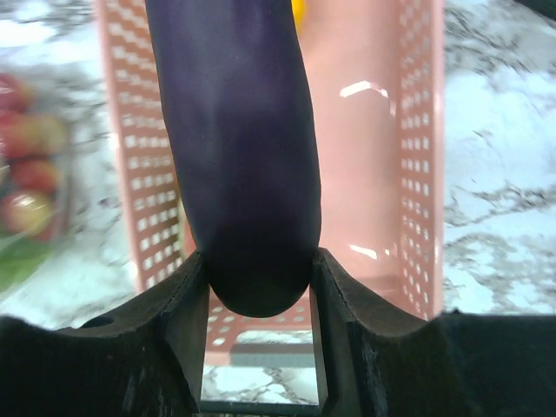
Operator: How much greater is the camera distance to the spot at (91, 115) than to the spot at (143, 352)? No need to be exact.
Robot: Approx. 251 millimetres.
Operator: Camera-to-spot at (458, 17) range? No need to be exact.
Robot: Approx. 262 millimetres.
Operator: How far does the camera sit from the spot at (179, 68)? No need to be exact.
Robot: Approx. 92 millimetres.
Operator: Would you say the spot at (257, 142) lies more than 200 millimetres from where the camera is?
Robot: Nope.
Operator: Tell me how far into the scene the spot at (347, 326) sits, measured from the camera. No need to be exact.
Robot: Approx. 65 millimetres.
Operator: From the camera, how far is the spot at (354, 205)? No need to be exact.
Robot: Approx. 294 millimetres.
